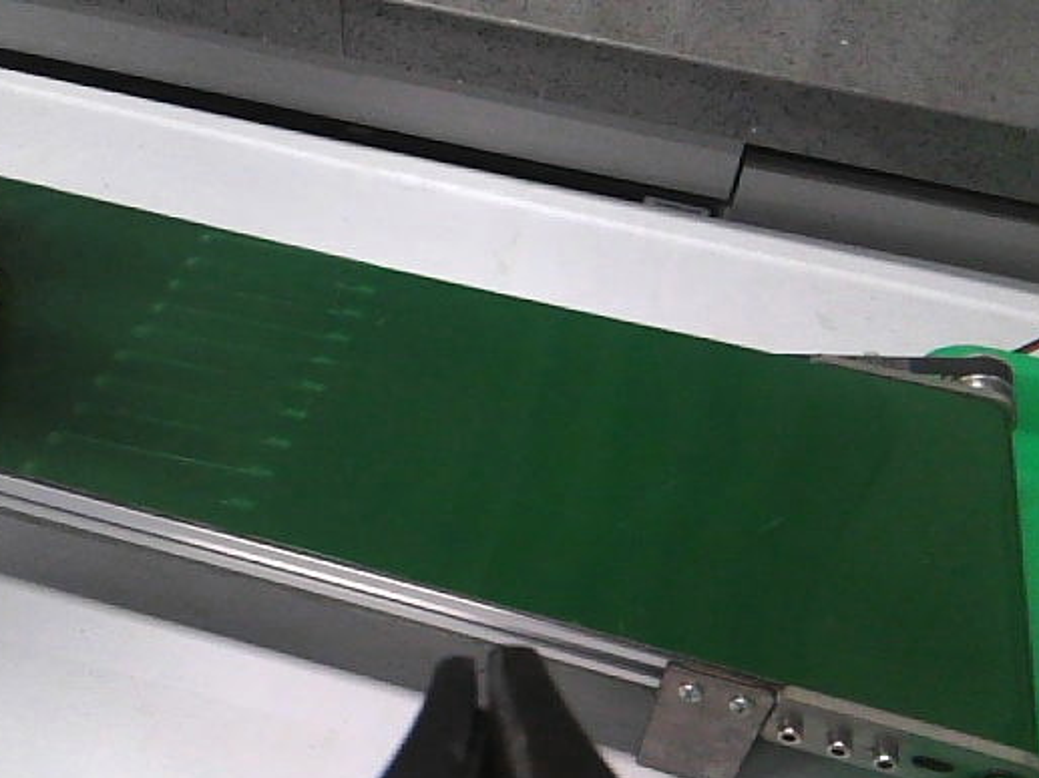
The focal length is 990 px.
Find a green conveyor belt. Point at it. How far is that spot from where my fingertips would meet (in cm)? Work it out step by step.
Where the fingertips would meet: pixel (503, 730), depth ≈ 11.7 cm
Green conveyor belt: pixel (794, 521), depth ≈ 33.6 cm
Ahead = object depth - fingertip depth = 33.6 - 11.7 = 21.9 cm
Right of the fingertips ≈ 10.4 cm
Down from the fingertips ≈ -1.1 cm
Total distance = sqrt(ahead^2 + right^2 + down^2) = sqrt(21.9^2 + 10.4^2 + (-1.1)^2) = 24.3 cm
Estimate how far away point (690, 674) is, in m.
0.30
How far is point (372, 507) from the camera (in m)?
0.33
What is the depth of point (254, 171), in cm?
56.2
